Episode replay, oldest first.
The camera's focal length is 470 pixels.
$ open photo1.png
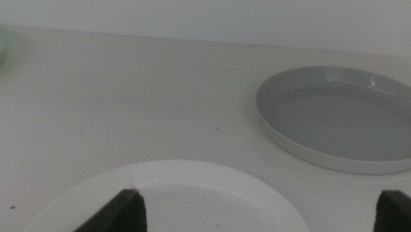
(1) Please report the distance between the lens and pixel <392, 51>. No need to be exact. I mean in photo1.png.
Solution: about 25 inches
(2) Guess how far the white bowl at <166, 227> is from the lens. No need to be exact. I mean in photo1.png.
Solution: about 14 inches
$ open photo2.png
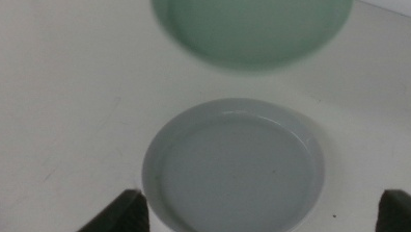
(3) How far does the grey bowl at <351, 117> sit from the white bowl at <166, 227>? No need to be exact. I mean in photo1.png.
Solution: about 10 inches
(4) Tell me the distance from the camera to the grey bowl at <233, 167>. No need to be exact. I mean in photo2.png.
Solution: about 19 inches
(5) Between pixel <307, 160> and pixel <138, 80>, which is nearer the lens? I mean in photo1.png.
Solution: pixel <307, 160>
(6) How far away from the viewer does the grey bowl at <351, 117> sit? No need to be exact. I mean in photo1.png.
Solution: about 19 inches
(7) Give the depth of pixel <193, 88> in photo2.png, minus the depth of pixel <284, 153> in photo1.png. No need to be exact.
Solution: 6 inches
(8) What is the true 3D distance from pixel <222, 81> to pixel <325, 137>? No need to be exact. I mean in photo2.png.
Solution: about 6 inches
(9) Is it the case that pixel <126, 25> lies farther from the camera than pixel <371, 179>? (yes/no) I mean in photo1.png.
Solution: yes
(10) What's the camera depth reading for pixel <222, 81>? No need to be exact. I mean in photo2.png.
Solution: about 23 inches
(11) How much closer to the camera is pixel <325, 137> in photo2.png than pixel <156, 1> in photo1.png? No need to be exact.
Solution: 4 inches
